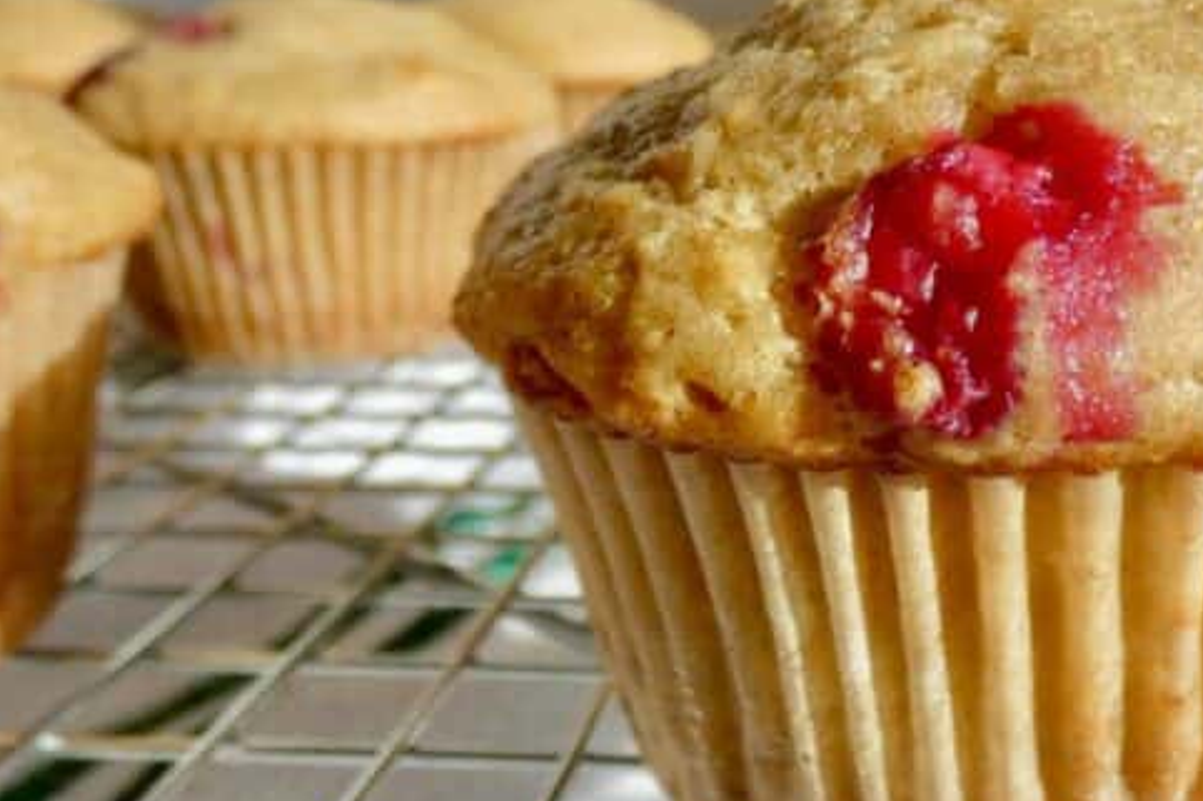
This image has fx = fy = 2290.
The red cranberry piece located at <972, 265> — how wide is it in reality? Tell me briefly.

Roughly 2.1 centimetres.

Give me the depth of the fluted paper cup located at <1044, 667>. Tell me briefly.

I'd say 15.7 centimetres.

